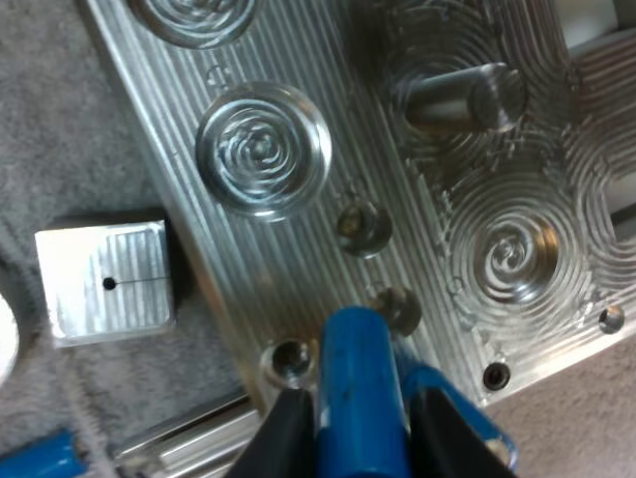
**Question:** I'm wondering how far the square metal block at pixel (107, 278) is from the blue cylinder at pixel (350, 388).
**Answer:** 12.7 cm

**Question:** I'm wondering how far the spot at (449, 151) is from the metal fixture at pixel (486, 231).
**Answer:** 3.0 cm

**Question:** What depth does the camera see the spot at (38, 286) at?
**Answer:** 23.3 cm

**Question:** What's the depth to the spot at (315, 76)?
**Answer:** 18.7 cm

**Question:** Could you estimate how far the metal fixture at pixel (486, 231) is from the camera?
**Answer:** 20.7 cm

